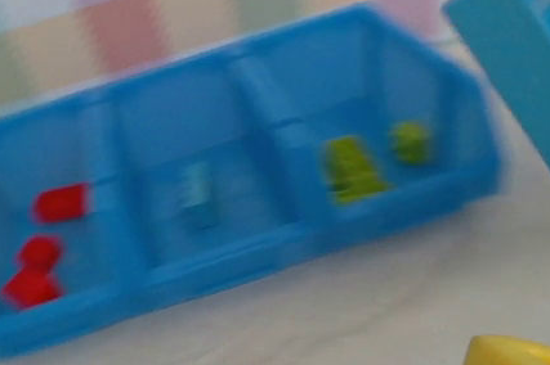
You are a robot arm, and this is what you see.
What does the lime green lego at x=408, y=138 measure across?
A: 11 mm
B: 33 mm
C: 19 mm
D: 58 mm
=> B
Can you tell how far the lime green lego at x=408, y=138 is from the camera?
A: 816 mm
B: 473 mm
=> B
